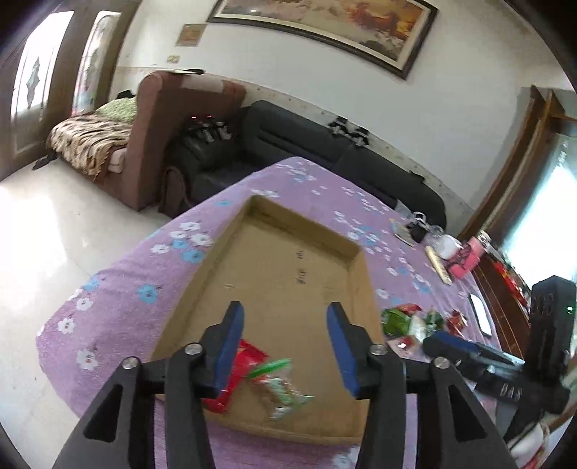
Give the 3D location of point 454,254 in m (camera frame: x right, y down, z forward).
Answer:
(0.563, 0.018, 0.579)

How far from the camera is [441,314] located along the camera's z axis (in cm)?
38.5

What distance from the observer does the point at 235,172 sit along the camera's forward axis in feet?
4.307

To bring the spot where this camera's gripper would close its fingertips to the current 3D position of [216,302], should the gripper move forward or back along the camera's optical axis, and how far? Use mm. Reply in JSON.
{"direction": "forward", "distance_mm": 82}

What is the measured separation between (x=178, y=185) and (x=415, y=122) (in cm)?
181.2

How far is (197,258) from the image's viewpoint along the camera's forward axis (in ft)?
0.787

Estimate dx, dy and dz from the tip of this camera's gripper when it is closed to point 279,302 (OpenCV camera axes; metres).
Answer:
(-0.007, 0.027, 0.116)

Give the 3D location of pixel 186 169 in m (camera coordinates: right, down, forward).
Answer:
(-0.578, -0.464, 1.146)

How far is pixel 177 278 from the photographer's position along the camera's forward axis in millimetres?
209

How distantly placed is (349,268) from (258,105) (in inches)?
62.69

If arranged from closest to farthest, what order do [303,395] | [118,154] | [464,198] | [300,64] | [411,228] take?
[303,395]
[411,228]
[118,154]
[300,64]
[464,198]

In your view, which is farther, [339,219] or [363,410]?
[339,219]

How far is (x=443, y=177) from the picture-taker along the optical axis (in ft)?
4.857

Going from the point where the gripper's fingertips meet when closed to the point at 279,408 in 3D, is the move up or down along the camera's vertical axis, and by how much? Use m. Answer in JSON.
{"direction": "down", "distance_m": 0.094}

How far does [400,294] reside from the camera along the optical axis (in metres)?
0.372

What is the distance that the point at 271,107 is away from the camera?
144.8cm

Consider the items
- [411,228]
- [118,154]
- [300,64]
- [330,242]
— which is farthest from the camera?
[300,64]

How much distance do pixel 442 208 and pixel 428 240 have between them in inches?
46.26

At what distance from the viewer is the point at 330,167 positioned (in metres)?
1.480

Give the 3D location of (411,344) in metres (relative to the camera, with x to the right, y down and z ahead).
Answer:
(0.184, 0.140, 0.263)

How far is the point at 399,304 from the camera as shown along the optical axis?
0.349 meters

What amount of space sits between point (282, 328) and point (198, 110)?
1.414 metres

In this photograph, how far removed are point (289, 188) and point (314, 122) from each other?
1.296m

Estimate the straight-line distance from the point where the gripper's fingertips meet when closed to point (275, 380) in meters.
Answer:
0.080

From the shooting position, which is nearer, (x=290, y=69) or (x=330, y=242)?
(x=330, y=242)

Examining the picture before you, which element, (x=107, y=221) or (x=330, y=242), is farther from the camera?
(x=107, y=221)

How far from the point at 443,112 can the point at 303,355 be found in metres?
2.021
